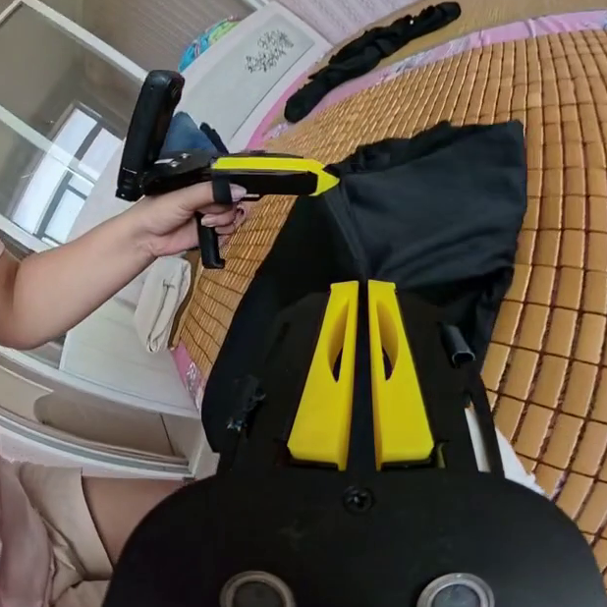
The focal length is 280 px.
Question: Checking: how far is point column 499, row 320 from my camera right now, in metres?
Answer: 0.185 metres

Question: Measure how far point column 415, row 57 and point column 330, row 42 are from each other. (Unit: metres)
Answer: 1.183 metres

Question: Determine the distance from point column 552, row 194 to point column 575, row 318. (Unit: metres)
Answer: 0.124 metres

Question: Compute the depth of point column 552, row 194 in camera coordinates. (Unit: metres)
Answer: 0.173 metres

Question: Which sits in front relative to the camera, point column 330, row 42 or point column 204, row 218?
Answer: point column 204, row 218

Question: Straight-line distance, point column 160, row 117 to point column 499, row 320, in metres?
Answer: 0.322 metres

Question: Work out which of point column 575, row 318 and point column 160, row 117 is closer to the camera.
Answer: point column 575, row 318

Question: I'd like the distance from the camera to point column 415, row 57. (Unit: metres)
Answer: 0.480 metres

